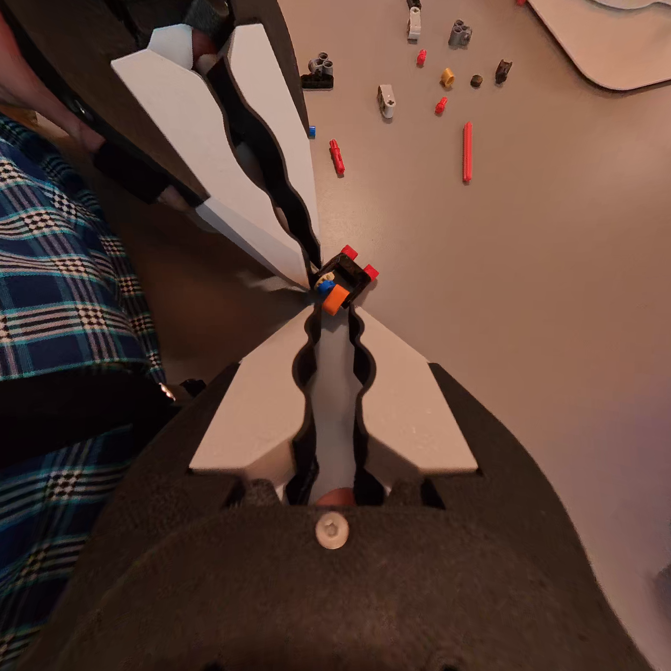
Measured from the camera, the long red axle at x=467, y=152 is 0.188 m away.
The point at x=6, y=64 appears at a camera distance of 0.092 m.
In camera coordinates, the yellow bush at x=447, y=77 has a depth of 0.202 m.
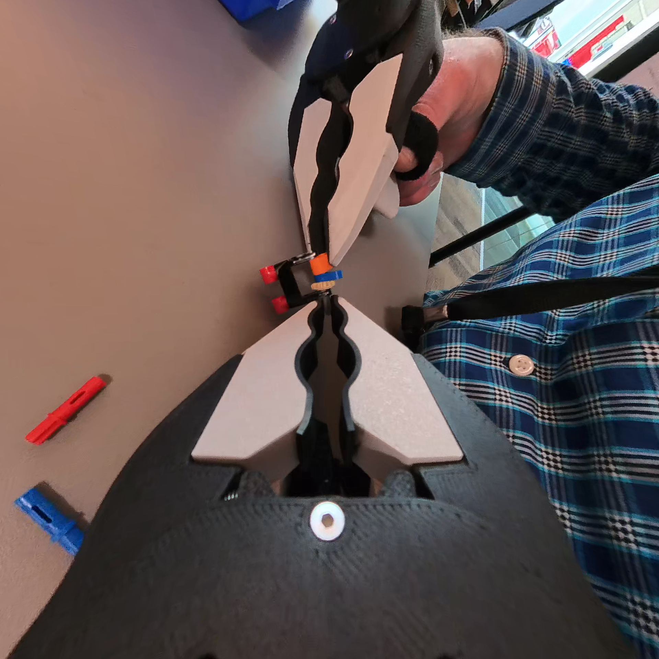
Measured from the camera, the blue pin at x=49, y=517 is 0.082 m away.
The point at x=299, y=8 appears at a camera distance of 0.254 m.
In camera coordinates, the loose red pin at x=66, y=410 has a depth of 0.090 m.
